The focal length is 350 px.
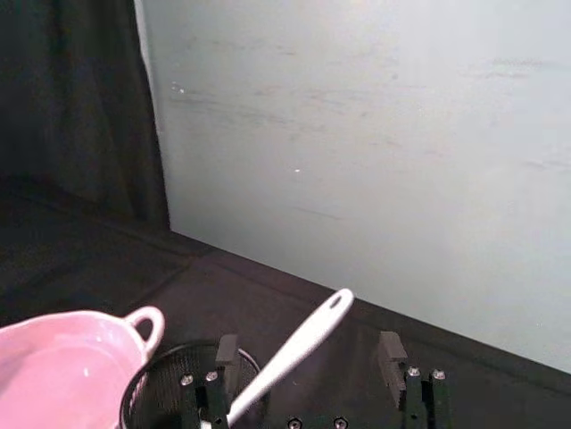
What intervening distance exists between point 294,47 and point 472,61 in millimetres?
319

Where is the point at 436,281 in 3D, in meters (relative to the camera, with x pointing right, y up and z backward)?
(0.318, -0.140, -0.733)

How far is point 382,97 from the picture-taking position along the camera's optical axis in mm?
645

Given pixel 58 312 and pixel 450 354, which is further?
pixel 58 312

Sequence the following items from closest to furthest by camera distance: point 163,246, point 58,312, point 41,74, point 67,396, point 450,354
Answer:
point 67,396
point 450,354
point 58,312
point 163,246
point 41,74

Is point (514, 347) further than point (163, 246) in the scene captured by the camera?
Yes

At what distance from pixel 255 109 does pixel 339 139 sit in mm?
205

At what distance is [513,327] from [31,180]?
43.15 inches

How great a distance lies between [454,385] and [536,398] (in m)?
0.08

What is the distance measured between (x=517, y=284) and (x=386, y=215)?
272mm

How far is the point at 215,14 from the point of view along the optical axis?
73.8 cm

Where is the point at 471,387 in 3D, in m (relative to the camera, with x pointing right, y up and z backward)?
(0.183, -0.169, -0.341)

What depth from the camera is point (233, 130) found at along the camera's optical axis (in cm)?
83.3

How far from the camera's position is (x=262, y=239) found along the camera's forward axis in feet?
3.02

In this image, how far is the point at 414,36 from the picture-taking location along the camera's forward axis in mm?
582

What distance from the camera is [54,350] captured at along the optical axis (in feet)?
1.07

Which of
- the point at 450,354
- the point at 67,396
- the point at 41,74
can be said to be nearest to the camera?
the point at 67,396

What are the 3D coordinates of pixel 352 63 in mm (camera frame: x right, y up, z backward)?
(125, 279, -646)

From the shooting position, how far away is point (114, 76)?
843 millimetres

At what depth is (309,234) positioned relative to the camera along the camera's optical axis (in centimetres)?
84.3

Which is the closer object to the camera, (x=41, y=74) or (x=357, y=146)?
(x=357, y=146)

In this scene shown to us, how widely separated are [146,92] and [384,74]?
584 mm

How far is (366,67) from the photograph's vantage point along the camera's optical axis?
2.092 ft
